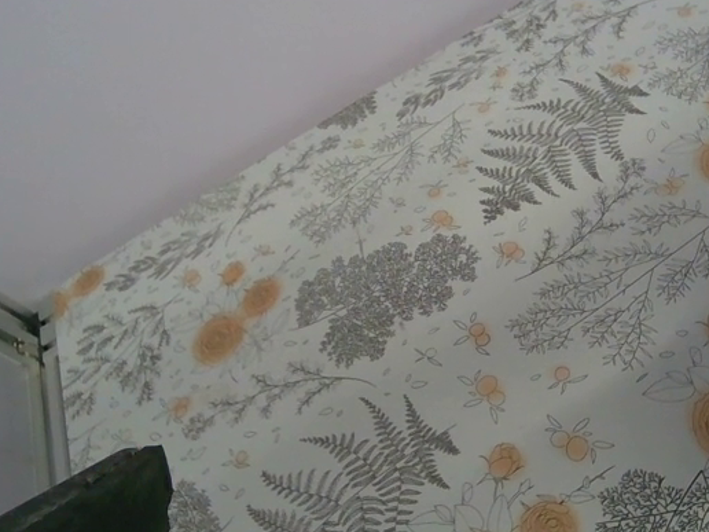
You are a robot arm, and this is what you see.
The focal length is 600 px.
distance from camera to point 318,451: 13.9 inches
which farther point 149,109 vs point 498,227: Point 149,109
Euclidean distance point 507,293 to point 554,276: 1.2 inches
estimated depth of point 554,276: 13.9 inches
